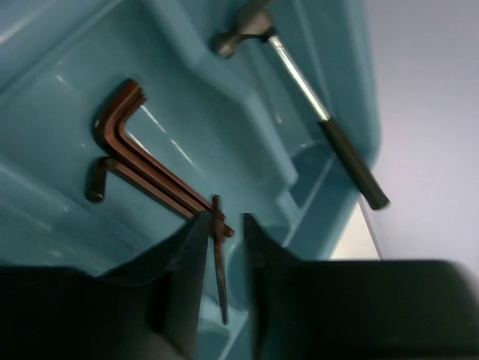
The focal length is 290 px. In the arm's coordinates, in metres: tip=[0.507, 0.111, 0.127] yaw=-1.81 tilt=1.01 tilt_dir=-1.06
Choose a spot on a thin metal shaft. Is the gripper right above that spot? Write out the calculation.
Thin metal shaft: pixel (288, 63)
Going straight down, the gripper lands at: (136, 187)
Gap right in the image ≈ 0.119 m
Gap up in the image ≈ 0.088 m
Image right, in the arm's axes = (cos(yaw), sin(yaw)) = (cos(-1.81), sin(-1.81)) = (-0.237, -0.972)
Image up, in the arm's axes = (-sin(yaw), cos(yaw)) = (0.972, -0.237)
Move = gap right × image right + gap up × image up = 0.119 × (-0.237, -0.972) + 0.088 × (0.972, -0.237) = (0.057, -0.137) m
Goal = tip + move = (0.507, 0.111) + (0.057, -0.137) = (0.564, -0.026) m
Length of the move = √(0.057² + (-0.137)²) = 0.148 m
Lined up (within 0.02 m)? 0.148 ≥ 0.02, so no
